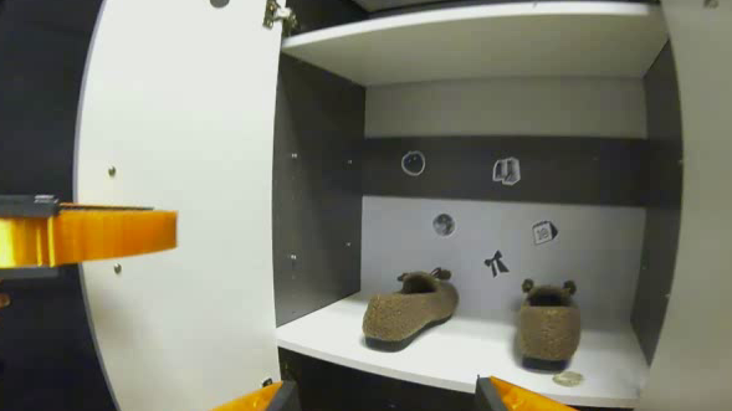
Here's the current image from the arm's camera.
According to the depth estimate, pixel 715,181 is 8 in from the camera.
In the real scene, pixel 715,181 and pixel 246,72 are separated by 20 in, point to point.
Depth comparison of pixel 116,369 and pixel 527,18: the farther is pixel 527,18.
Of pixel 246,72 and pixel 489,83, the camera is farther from pixel 489,83.
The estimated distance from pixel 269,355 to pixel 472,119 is 21 in.
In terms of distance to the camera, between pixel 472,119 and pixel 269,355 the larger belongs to pixel 472,119.
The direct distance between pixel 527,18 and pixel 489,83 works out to 10 in.
